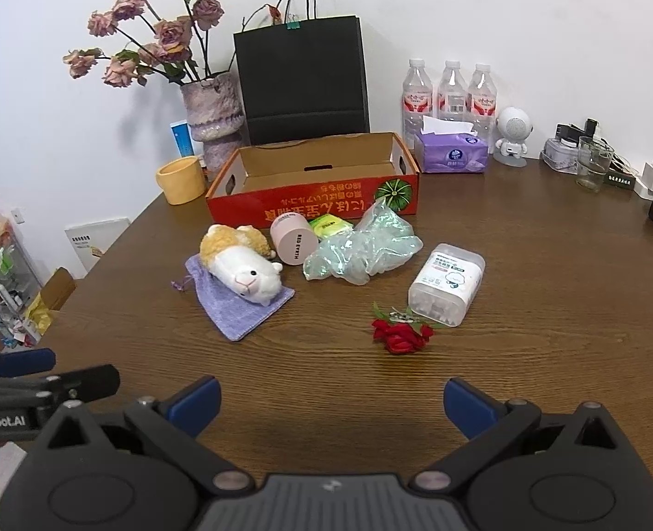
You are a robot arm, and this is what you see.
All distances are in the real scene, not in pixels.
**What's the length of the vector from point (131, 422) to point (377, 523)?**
64mm.

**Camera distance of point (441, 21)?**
581mm.

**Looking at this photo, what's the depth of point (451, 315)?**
339mm.

